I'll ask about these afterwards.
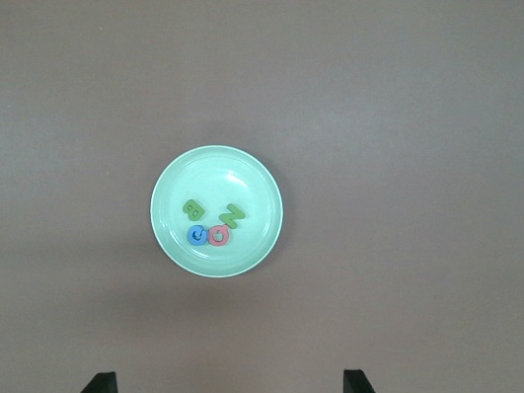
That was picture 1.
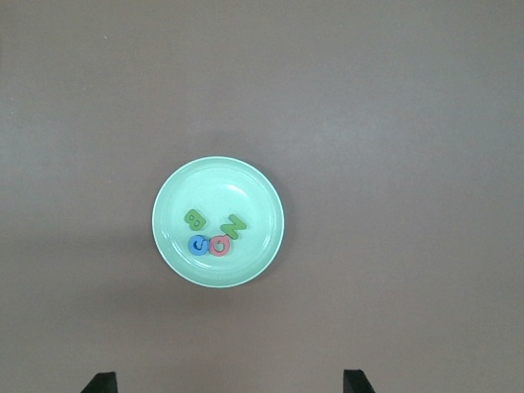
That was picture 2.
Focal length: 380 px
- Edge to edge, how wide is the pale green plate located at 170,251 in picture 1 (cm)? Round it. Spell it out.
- Twenty centimetres
